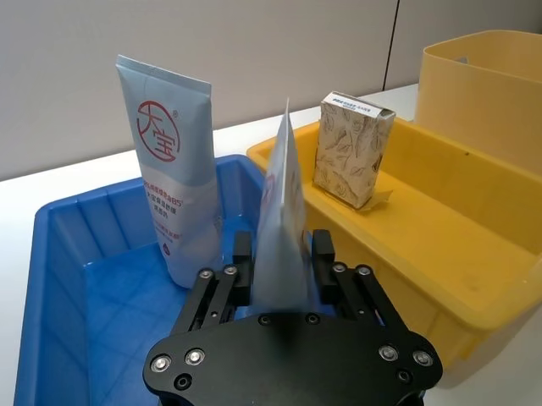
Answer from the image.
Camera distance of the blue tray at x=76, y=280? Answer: 27.6 cm.
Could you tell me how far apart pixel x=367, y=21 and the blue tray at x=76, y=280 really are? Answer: 56.2 cm.
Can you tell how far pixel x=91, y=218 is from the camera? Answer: 29.1 cm.
